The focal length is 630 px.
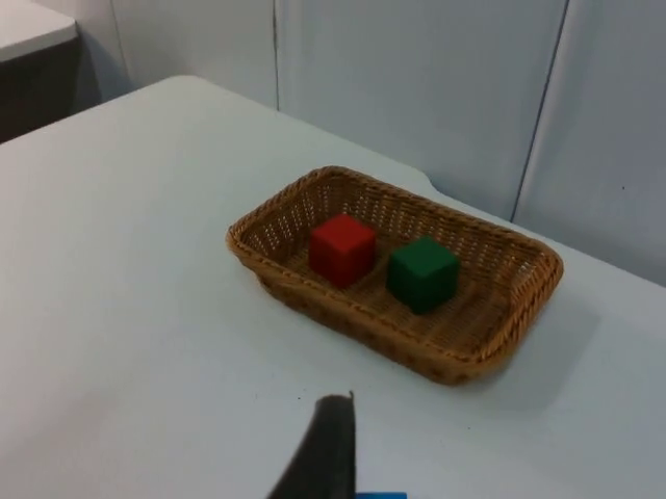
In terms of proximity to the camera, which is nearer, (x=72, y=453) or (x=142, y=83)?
(x=72, y=453)

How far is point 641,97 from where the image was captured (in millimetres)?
626

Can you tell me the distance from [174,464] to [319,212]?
32.7cm

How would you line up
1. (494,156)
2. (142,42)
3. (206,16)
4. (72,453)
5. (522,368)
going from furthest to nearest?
1. (142,42)
2. (206,16)
3. (494,156)
4. (522,368)
5. (72,453)

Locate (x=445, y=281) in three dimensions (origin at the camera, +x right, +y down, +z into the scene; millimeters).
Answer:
(110, 13, 613)

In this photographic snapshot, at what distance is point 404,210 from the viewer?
2.263 ft

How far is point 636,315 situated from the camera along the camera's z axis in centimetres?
64.3

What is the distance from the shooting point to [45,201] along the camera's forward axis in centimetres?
77.6

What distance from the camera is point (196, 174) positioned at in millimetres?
833

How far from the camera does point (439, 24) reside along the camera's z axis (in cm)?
72.6

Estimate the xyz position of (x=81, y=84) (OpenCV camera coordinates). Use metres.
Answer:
(-0.505, -0.370, 1.292)

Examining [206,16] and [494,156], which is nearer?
[494,156]

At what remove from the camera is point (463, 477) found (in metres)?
0.50

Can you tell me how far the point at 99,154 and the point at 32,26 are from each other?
460 millimetres

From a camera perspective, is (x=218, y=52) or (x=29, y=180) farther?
(x=218, y=52)

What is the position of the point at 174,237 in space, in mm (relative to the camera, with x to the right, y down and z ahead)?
(-180, -34, 728)

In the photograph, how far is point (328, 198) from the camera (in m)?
0.72

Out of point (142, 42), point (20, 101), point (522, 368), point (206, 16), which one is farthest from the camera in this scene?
point (20, 101)

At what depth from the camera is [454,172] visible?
2.675 feet

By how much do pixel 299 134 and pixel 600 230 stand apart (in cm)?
42.9

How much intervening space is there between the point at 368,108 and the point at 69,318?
18.34 inches

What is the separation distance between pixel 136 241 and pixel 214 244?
88 mm

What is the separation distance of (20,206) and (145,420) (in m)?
0.38
